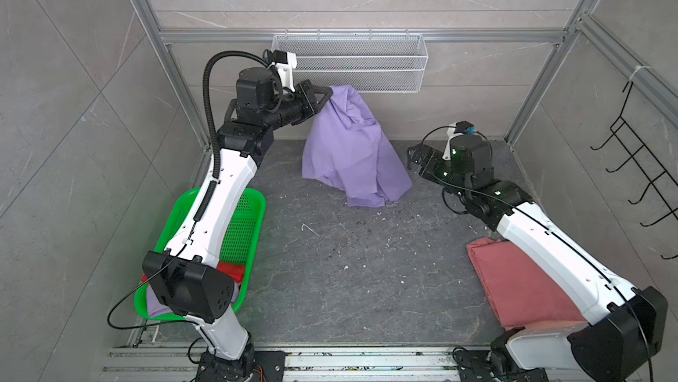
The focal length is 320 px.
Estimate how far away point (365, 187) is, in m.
0.93
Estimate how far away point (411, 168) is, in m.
0.71
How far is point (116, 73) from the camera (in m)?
0.78
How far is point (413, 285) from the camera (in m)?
0.88
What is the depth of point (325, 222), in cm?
100.8
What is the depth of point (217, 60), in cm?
56.6
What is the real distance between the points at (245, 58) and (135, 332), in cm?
78.1
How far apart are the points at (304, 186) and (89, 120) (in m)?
0.61
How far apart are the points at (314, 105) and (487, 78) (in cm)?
69.8
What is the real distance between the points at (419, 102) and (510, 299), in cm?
68.1
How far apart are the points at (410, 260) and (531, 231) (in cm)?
47.3
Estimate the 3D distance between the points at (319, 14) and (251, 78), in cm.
47.3
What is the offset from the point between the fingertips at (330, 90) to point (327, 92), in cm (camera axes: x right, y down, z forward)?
-0.5, 0.6, -1.0
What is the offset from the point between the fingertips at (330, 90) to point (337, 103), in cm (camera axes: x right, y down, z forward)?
1.6, 3.0, -0.7
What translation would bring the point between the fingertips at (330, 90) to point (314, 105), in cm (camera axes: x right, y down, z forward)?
-2.8, 5.0, -8.9
